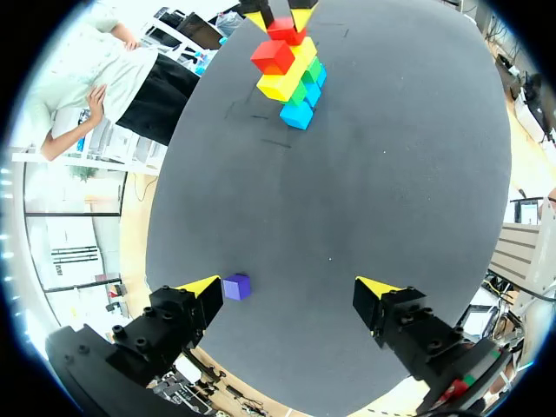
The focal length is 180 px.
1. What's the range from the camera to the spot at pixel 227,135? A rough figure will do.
I'd estimate 292 millimeters.
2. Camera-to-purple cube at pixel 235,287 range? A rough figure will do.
About 241 millimeters.
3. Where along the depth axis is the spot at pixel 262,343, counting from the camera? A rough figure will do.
The depth is 260 millimeters.
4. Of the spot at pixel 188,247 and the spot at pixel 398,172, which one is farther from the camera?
I'd go with the spot at pixel 188,247.
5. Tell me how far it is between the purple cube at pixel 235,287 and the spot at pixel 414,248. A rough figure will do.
Roughly 245 millimeters in a straight line.
